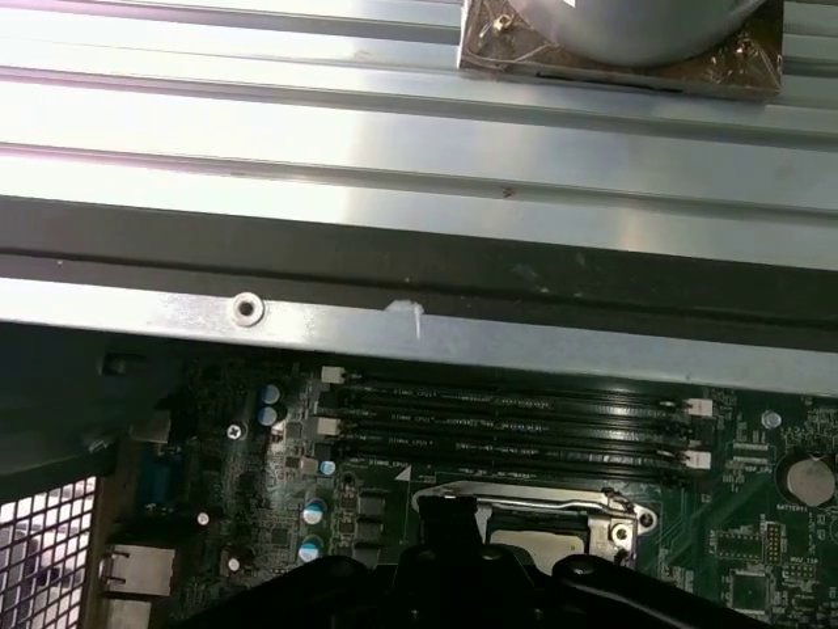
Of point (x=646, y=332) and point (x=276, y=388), point (x=276, y=388) is lower.
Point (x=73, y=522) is 7.5cm above the table.
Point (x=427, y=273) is 17.7cm above the table.
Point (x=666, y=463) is 3.2cm above the table.
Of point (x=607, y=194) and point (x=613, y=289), point (x=613, y=289) is higher.
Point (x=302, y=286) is 17.6cm above the table.
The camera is 25.1cm above the table.
